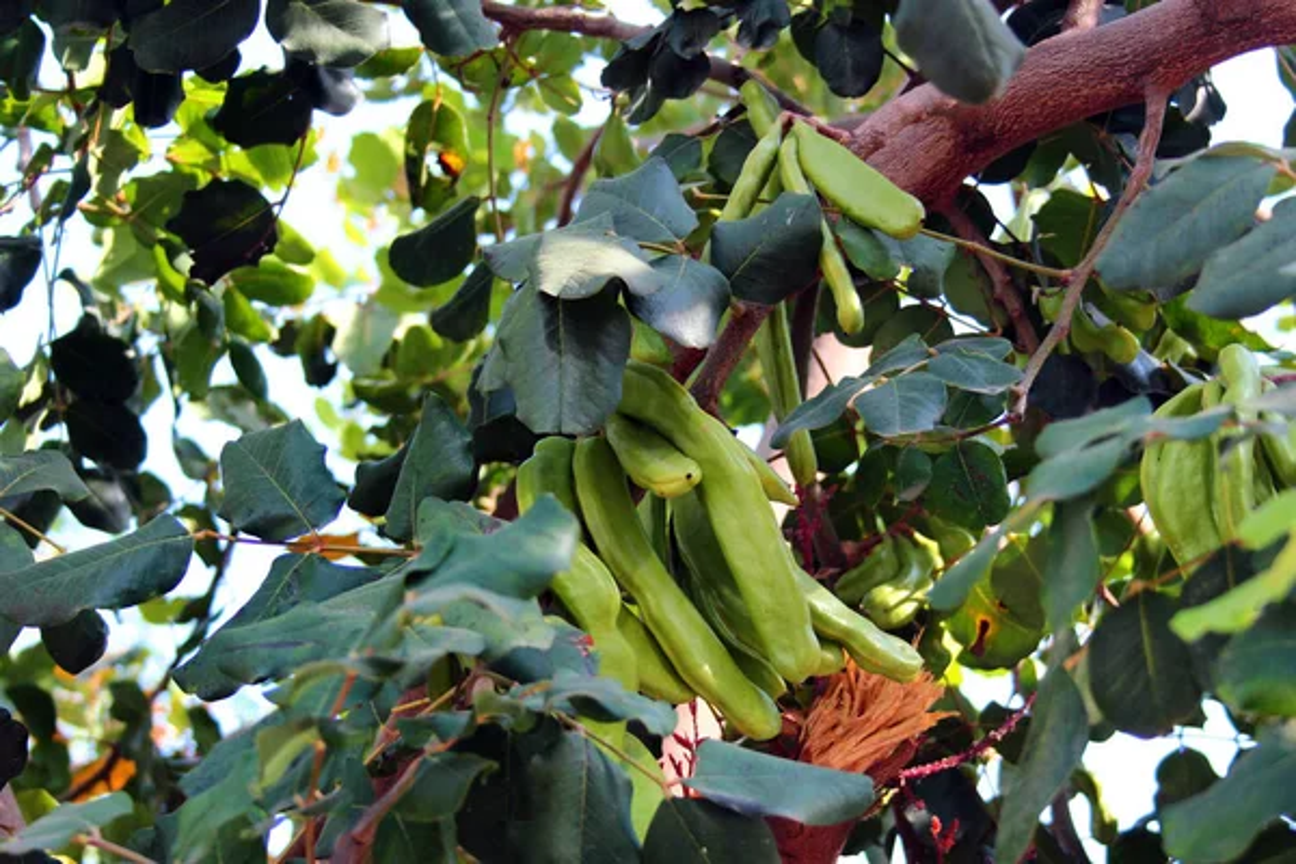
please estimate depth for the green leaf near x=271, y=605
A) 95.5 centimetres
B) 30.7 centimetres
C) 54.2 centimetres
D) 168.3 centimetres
A

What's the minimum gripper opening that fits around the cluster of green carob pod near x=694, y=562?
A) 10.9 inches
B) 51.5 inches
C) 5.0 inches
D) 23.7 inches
C

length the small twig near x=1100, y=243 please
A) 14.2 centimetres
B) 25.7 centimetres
A

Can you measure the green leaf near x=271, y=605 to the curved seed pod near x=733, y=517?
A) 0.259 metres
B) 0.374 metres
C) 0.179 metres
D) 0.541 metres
C

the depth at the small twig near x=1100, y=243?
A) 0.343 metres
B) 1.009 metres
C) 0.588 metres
B

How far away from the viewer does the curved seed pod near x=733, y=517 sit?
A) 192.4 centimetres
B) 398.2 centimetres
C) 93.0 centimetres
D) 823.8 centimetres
C

